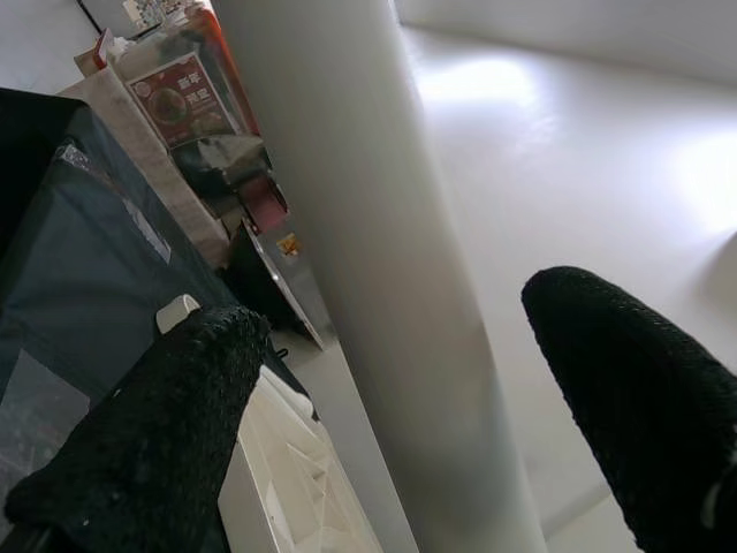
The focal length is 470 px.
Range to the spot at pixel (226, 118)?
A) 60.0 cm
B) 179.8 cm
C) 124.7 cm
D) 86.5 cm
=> C
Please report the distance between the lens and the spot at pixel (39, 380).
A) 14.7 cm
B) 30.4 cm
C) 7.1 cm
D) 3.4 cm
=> B
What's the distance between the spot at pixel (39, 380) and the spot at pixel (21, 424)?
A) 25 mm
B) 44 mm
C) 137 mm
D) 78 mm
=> B
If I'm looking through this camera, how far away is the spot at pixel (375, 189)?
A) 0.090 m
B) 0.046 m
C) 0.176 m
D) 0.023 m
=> A
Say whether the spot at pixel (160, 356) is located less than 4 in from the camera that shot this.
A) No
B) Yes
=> B
